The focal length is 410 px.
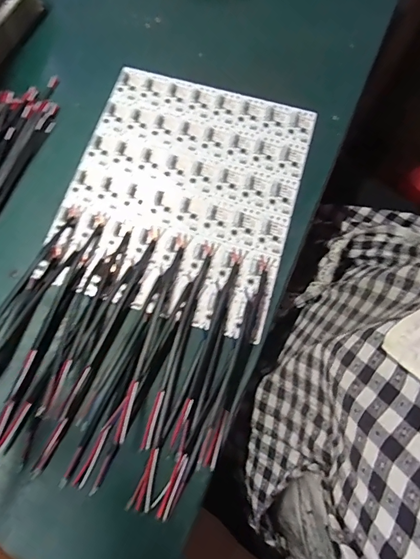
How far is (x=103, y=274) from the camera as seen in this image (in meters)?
0.351

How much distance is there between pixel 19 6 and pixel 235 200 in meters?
0.302

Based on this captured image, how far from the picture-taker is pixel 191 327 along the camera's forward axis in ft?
1.119

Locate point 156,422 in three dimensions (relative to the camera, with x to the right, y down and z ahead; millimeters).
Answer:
(-41, 109, 317)

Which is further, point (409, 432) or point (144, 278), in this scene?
point (144, 278)

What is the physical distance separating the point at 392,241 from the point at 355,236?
0.106 feet

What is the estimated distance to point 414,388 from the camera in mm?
200

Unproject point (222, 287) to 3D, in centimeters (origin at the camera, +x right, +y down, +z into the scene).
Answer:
(1.1, 0.6, 34.9)

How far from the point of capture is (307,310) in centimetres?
39.1

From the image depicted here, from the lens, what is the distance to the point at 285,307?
38.9 centimetres

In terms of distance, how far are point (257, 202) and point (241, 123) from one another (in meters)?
0.087

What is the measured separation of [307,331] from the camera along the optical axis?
362 millimetres

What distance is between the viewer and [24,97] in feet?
1.285

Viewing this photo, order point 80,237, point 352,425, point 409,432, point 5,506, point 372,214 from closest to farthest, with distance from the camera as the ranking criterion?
point 409,432 → point 352,425 → point 5,506 → point 80,237 → point 372,214

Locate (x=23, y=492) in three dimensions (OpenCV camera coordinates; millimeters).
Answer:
(-138, 157, 305)

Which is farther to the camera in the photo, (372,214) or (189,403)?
(372,214)

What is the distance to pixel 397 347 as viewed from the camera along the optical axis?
0.698 feet

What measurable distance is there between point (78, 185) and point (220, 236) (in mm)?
141

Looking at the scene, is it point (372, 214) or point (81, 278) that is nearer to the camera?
point (81, 278)

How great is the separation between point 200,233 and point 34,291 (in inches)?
5.92

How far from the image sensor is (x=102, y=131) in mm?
390

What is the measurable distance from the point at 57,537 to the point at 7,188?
0.950ft

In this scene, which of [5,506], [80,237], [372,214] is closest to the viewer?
[5,506]
